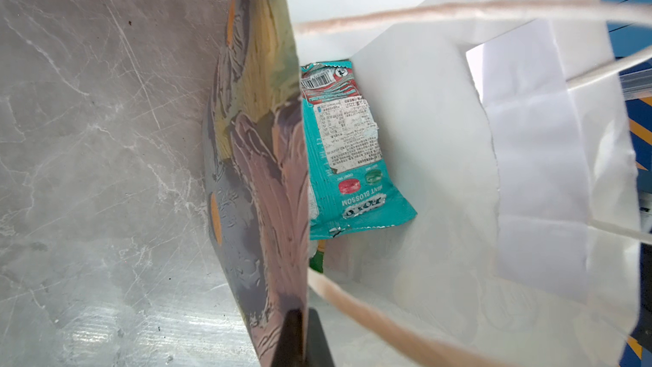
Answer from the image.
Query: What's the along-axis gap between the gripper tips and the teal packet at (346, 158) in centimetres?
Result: 17.1 cm
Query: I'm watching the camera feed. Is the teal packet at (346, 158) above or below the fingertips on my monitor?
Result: above
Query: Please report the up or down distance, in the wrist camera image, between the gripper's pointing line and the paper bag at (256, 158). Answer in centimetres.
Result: up by 4.1 cm
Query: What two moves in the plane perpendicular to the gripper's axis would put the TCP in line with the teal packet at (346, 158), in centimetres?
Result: right by 3.8 cm, down by 2.7 cm
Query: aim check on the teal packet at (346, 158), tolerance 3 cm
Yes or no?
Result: no
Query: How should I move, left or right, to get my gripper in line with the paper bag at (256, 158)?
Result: left
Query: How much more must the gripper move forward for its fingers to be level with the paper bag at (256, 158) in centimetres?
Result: 3.4 cm
